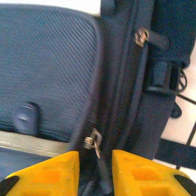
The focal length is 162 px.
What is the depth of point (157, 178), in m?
0.065
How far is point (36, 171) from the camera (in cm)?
6.9
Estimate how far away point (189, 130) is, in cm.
17.6
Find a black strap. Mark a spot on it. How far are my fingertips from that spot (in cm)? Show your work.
Where the fingertips would meet: at (94, 159), depth ≈ 9.3 cm
Black strap: at (189, 157), depth ≈ 16.7 cm
Forward = object depth − fingertip depth = 16.7 − 9.3 = 7.4 cm
Right of the fingertips ≈ 10.1 cm
Down from the fingertips ≈ 2.6 cm
Total distance = √(forward² + right² + down²) = √(7.4² + 10.1² + 2.6²) = 12.8 cm
